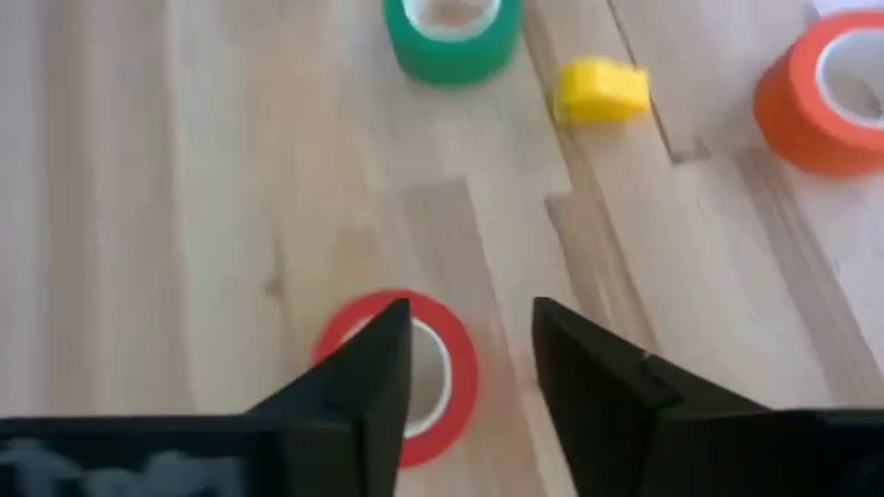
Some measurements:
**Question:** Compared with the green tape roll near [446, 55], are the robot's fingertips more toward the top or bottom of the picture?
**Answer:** The robot's fingertips are nearer the bottom of the picture than the green tape roll near [446, 55].

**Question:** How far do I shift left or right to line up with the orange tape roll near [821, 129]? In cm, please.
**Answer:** About 13.1 centimetres to the right.

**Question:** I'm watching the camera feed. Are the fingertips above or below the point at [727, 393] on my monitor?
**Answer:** In the shot, the fingertips are above the point at [727, 393].

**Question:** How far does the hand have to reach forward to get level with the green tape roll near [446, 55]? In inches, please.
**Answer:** Roughly 4.4 inches ahead of the tips.

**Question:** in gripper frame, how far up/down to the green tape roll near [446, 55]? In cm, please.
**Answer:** Go 6.5 centimetres up.

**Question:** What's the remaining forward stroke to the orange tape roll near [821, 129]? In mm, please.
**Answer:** Roughly 74 millimetres ahead of the tips.

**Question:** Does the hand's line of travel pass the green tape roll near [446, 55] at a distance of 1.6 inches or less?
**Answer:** no

